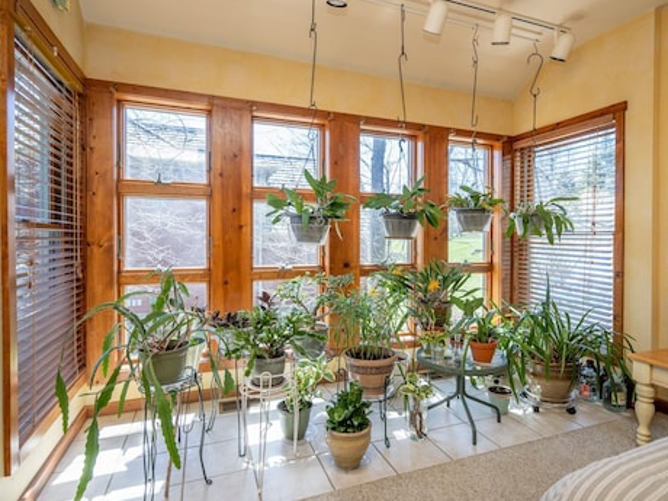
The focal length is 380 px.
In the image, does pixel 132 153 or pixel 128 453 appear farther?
pixel 132 153

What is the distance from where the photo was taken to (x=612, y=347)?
250 centimetres

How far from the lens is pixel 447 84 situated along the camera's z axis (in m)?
3.34

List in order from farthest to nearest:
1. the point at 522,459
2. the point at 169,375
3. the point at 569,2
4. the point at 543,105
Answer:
the point at 543,105 > the point at 569,2 > the point at 522,459 > the point at 169,375

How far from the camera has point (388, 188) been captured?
3325 millimetres

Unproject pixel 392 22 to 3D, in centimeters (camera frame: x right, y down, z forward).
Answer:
(45, -168, 273)

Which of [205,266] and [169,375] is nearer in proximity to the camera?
[169,375]

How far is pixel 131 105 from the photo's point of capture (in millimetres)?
2753

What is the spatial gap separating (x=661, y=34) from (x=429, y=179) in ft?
6.17

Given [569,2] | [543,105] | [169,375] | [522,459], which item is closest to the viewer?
[169,375]

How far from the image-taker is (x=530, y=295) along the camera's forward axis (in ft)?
11.2

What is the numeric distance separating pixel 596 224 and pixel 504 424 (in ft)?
5.59

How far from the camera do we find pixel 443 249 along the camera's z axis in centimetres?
338

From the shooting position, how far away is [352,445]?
1943mm

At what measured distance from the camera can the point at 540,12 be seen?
99.5 inches

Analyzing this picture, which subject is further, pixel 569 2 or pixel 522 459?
pixel 569 2

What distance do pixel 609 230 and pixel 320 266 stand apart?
2.27 m

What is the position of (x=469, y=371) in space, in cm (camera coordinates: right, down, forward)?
(83, 72, 223)

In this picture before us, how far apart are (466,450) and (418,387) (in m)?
0.44

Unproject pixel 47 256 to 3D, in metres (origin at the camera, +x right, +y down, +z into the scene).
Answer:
(-1.51, 0.03, 2.15)

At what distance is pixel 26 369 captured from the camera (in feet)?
6.13

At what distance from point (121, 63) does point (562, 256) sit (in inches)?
145

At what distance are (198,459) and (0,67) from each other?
6.67 feet
